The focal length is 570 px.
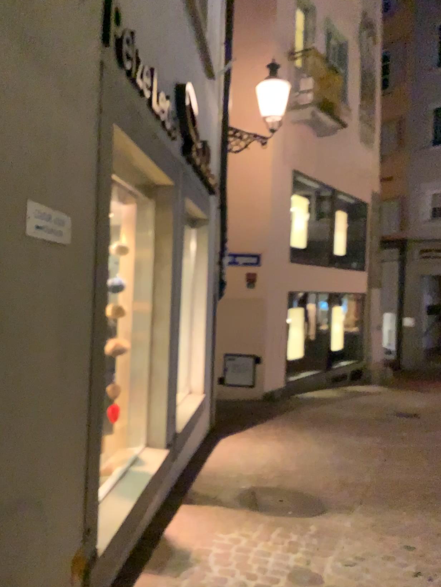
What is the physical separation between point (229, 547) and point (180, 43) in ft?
10.4

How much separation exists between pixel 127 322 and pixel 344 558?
202cm

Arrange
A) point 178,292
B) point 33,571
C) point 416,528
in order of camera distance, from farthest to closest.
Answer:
point 178,292, point 416,528, point 33,571

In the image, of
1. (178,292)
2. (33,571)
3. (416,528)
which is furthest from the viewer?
(178,292)

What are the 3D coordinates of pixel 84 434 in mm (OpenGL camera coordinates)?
(-541, -561, -2300)

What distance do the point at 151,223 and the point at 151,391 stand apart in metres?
1.27

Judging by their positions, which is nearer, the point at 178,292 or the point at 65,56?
the point at 65,56

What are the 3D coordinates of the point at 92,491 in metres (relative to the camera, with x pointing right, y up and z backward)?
(-0.53, -0.81, -2.39)

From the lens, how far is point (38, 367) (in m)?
1.77

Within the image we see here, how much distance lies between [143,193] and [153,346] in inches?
43.9

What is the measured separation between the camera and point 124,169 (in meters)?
3.35

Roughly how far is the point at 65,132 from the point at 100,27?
62 centimetres

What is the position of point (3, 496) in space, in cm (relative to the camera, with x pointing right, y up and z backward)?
(-58, -54, -156)

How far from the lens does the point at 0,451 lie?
152 centimetres

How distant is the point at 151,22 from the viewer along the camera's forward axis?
303 centimetres

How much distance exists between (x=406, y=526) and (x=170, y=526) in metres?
1.53

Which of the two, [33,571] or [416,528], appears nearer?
[33,571]

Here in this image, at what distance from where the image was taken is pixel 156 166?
3.42 metres

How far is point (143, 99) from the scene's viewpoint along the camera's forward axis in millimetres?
2827

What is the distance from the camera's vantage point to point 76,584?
2.22 m

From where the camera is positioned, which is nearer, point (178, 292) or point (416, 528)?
point (416, 528)

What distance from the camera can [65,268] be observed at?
1.98 m

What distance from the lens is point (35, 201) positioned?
5.52 feet
